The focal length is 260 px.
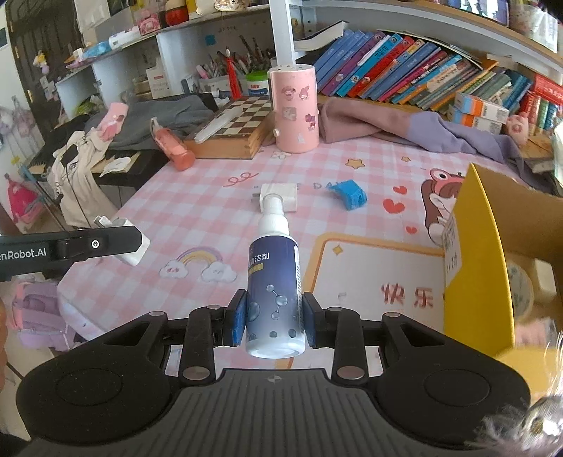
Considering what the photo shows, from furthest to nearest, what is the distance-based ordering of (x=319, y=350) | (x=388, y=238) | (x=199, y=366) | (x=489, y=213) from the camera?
(x=388, y=238), (x=319, y=350), (x=489, y=213), (x=199, y=366)

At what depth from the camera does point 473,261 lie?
0.612 ft

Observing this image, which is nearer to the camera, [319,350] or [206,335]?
[206,335]

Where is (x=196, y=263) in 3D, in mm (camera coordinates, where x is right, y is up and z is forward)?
(-94, -37, 317)

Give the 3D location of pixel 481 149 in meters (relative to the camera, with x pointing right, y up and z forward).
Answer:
(0.471, 0.189, 0.429)

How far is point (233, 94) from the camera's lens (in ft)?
1.980

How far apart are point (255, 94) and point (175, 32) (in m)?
0.380

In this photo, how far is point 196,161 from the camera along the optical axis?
0.502 metres

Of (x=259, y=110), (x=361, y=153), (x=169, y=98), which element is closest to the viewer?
(x=361, y=153)

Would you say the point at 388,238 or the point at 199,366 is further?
the point at 388,238

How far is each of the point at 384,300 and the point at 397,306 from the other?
1.6 cm

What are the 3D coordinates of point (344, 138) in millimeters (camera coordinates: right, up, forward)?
(146, 194, 494)

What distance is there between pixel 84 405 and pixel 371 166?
47.1 centimetres

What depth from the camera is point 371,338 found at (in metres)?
0.080

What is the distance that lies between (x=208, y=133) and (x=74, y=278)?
355mm

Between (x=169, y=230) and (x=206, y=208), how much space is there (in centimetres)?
6.5

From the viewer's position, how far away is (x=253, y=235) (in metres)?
0.340

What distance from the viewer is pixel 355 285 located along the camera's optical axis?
0.272 m

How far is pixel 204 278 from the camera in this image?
11.81 inches

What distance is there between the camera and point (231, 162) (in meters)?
0.478

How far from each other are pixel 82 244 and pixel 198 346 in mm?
96

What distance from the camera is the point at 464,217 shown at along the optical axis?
0.227 metres

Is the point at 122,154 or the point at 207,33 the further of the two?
the point at 207,33
